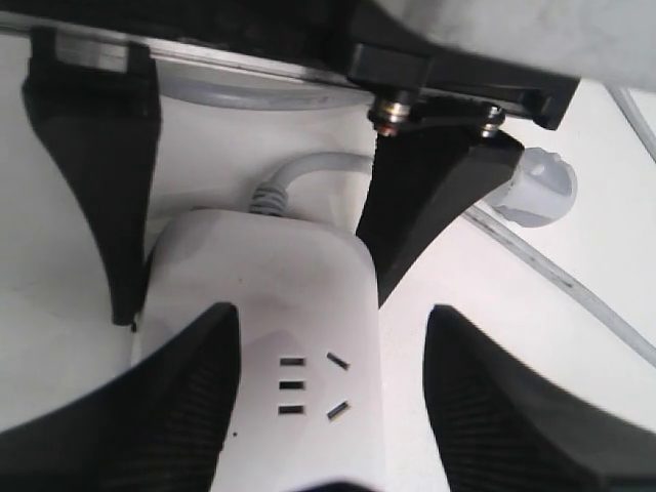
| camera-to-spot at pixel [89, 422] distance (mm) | 66 |
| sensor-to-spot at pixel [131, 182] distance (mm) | 110 |
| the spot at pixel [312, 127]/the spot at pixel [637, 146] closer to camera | spot at pixel [312, 127] |
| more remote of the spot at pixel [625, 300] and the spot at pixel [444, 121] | spot at pixel [625, 300] |
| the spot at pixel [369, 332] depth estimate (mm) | 159 |
